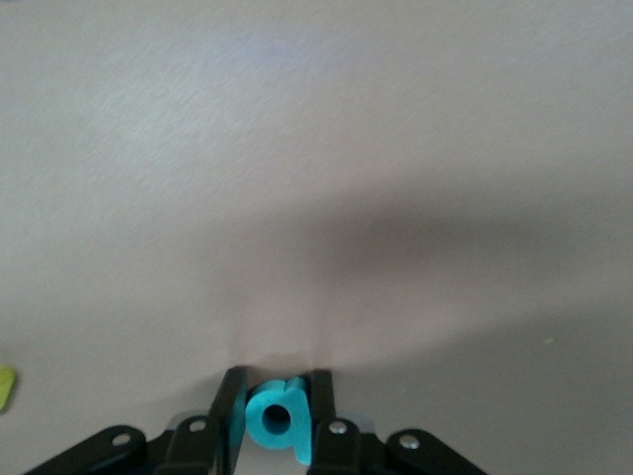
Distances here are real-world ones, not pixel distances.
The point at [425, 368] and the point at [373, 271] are 1.6 inches apart.
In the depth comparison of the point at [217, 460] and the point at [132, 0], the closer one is the point at [217, 460].
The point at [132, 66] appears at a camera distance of 5.6 inches.
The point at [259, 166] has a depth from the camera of 5.7 inches.
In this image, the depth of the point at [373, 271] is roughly 5.9 inches.
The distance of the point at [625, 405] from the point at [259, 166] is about 6.3 inches.
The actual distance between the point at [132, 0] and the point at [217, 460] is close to 5.7 inches.
